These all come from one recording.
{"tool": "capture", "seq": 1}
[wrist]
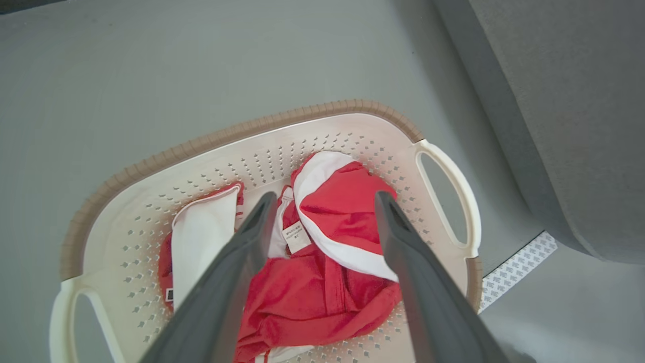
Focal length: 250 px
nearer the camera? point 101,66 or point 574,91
point 574,91
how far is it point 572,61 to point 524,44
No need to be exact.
2 in
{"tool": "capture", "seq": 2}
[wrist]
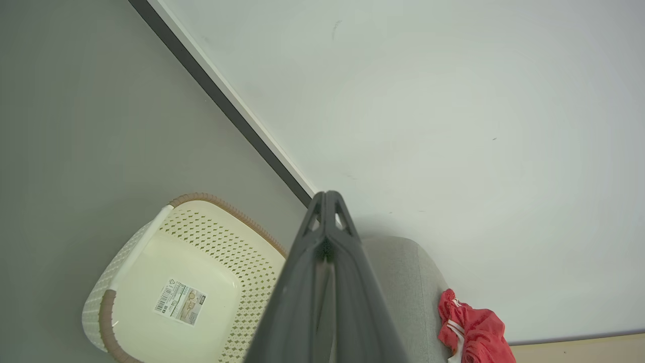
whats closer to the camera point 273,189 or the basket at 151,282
the basket at 151,282
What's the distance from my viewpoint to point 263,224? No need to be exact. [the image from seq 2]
26 in
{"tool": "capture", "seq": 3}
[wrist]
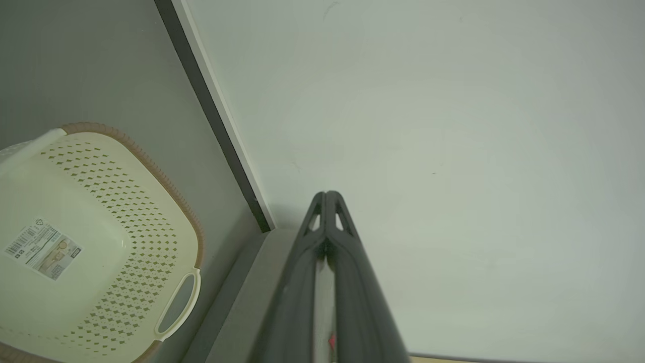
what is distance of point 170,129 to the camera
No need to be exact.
22 in
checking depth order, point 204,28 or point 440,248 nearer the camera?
point 204,28
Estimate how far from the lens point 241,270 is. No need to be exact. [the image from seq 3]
24 in
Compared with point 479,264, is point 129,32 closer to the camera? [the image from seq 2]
yes
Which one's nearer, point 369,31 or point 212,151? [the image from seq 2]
point 369,31
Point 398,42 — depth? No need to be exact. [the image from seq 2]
19 in
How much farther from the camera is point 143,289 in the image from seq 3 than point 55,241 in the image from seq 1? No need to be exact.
5 in
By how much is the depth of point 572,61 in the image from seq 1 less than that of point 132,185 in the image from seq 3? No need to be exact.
6 in
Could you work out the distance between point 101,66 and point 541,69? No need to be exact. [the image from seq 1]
20 in
